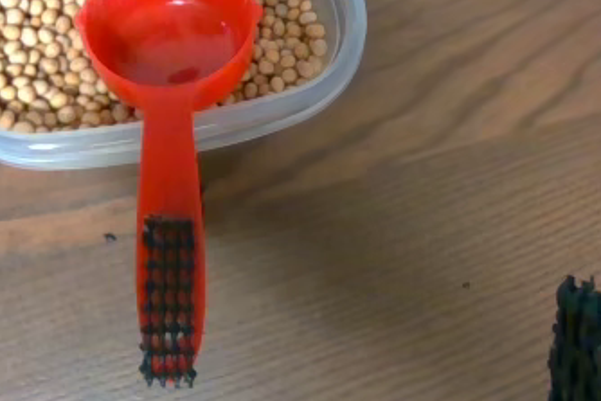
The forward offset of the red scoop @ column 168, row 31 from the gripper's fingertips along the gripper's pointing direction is 165 millimetres.
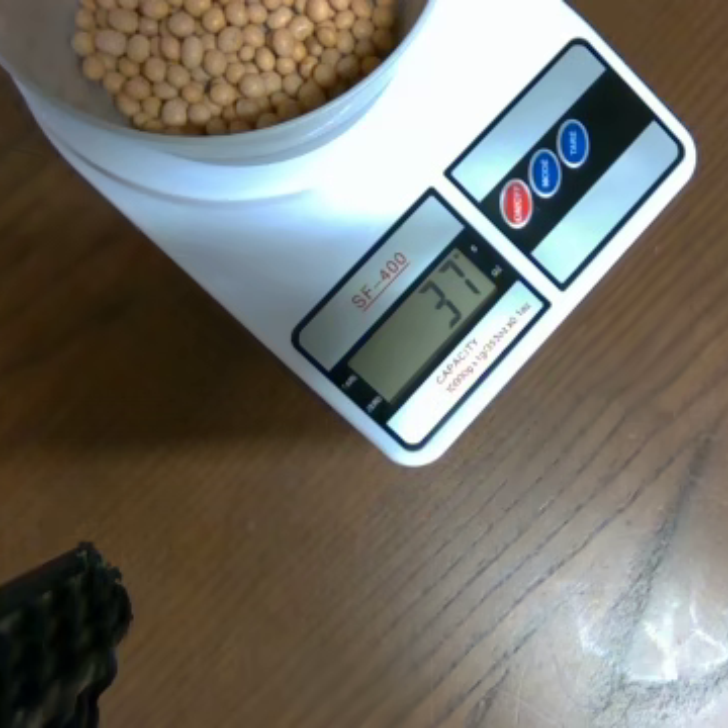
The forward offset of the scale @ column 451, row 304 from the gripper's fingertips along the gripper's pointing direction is 131 millimetres.
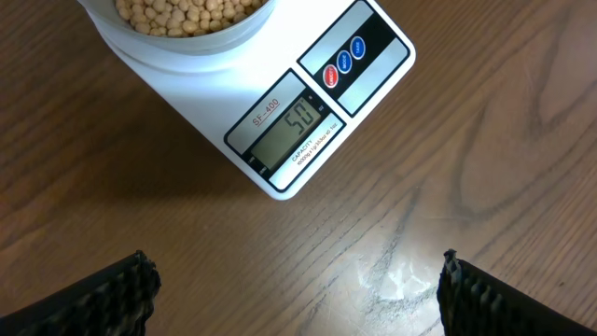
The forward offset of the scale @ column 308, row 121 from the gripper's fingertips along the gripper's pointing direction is 132 millimetres.
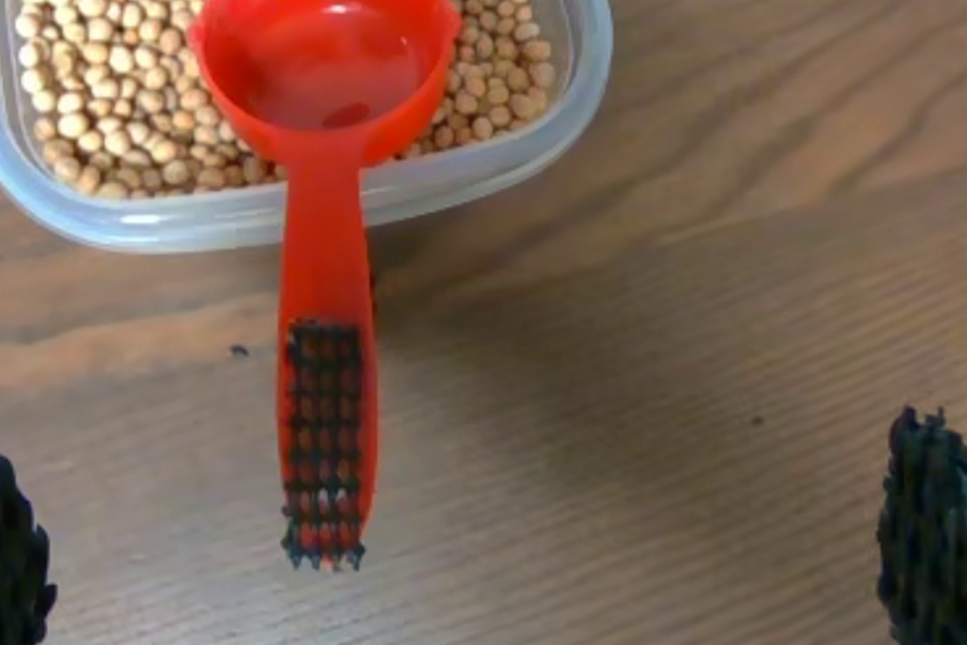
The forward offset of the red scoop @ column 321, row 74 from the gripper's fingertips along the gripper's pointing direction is 161 millimetres.
